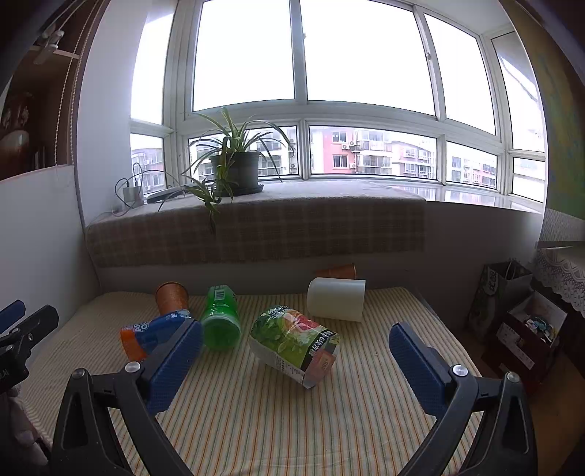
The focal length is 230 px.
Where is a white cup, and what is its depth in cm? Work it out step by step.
Position in the image: (332, 298)
Edges: (307, 295), (363, 301)
Size in the image = √((363 - 307)² + (301 - 295)²) = 56 px
Real size ≈ 9.6 cm
Distance = focal length · real size / size in the image = 230 · 9.6 / 56 = 39.4 cm
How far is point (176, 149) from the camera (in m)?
1.03
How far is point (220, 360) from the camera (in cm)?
30.3
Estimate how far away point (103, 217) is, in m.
0.50
